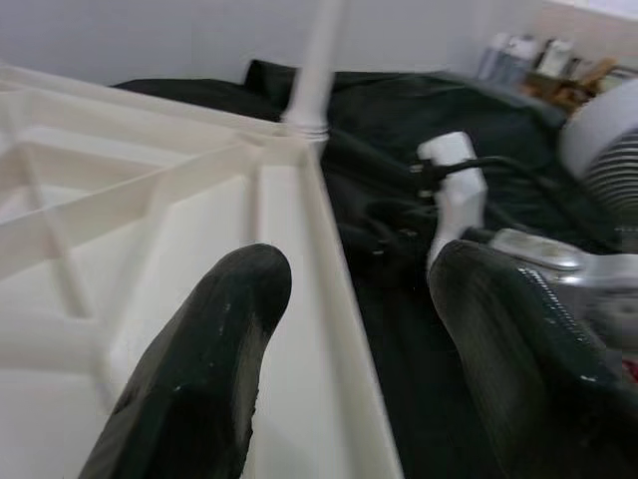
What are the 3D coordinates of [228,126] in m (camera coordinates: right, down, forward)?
(-0.083, -0.098, 0.353)

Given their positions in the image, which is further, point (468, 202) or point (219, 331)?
point (468, 202)

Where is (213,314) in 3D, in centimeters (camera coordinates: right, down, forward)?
(-1.8, 1.3, 6.6)

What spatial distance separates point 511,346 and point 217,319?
0.048 m

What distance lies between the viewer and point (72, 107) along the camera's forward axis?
30.9cm

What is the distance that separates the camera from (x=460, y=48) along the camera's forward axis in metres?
0.900

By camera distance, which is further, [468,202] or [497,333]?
[468,202]

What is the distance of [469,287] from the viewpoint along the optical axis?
81mm

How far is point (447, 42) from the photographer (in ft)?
2.855

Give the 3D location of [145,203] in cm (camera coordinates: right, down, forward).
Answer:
(-11.6, -2.3, 26.1)

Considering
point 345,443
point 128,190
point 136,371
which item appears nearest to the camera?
point 136,371

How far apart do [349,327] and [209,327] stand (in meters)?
0.150

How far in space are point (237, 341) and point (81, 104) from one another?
1.075 ft

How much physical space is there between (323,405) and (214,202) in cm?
17.7

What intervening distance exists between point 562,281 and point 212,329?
0.256m

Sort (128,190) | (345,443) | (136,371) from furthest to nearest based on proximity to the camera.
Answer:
(128,190), (345,443), (136,371)

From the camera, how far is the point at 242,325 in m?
0.067

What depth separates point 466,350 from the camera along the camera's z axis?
0.272 ft

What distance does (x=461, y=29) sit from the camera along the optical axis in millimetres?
876

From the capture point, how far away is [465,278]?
8.2 cm

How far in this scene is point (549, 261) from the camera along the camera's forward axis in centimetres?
26.3

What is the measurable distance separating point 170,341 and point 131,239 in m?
0.203
